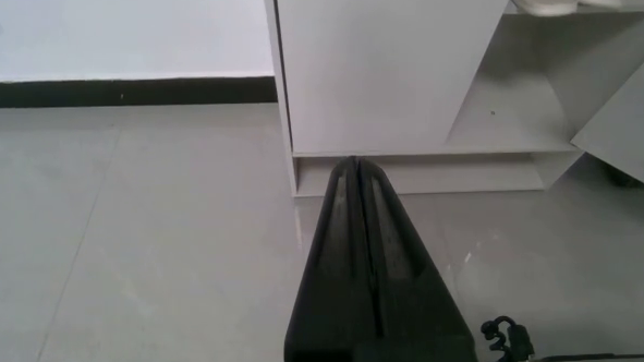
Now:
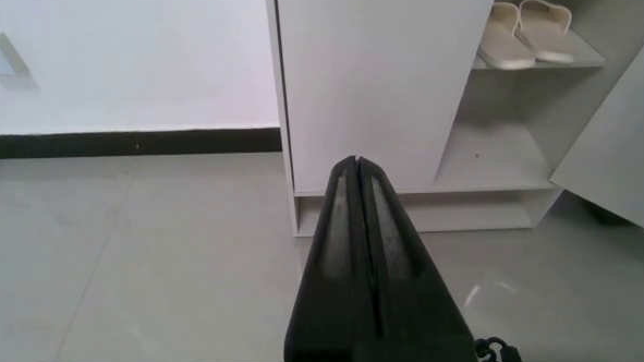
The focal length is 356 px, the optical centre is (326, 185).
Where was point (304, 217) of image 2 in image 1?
[303, 176]
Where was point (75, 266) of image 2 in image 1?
[64, 227]
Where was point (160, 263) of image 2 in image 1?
[153, 224]
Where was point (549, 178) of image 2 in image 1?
[570, 139]
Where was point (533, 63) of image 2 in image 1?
[574, 8]
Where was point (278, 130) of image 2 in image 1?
[273, 81]
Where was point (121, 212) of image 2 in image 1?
[109, 169]
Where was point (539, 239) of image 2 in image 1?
[550, 201]
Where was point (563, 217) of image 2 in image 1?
[578, 178]
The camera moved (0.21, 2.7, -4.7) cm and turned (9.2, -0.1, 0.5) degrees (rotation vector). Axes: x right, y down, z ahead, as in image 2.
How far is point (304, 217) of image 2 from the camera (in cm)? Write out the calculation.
In image 1: (303, 176)
Lens distortion: small
With the camera's turn undone = (303, 176) rotated by (-9.2, 0.1, -0.5) degrees = (304, 234)
Parallax in y = 234 - 217 = 17 px
Pixels from centre = 234 - 185 = 49 px
Depth = (focal length · move down - pixels from centre · move ahead) / parallax = (356 · 2.7 - 49 · (-4.7)) / 17 = (961.2 - (-230.3)) / 17 = 1191.5 / 17 = 70.1 cm
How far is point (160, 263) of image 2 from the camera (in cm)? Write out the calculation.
In image 1: (153, 224)
Lens distortion: small
With the camera's turn undone = (153, 224) rotated by (-9.2, 0.1, -0.5) degrees = (149, 285)
Parallax in y = 285 - 263 = 22 px
Pixels from centre = 285 - 185 = 100 px
Depth = (focal length · move down - pixels from centre · move ahead) / parallax = (356 · 2.7 - 100 · (-4.7)) / 22 = (961.2 - (-470)) / 22 = 1431.2 / 22 = 65.1 cm
